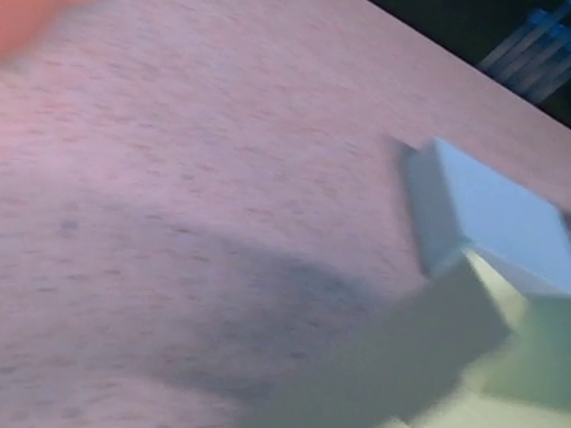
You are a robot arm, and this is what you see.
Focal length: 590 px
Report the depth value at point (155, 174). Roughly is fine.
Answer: I'd say 32 cm.
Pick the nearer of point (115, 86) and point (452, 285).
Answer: The nearer one is point (452, 285).
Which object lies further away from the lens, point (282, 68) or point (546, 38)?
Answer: Point (546, 38) is the more distant one.
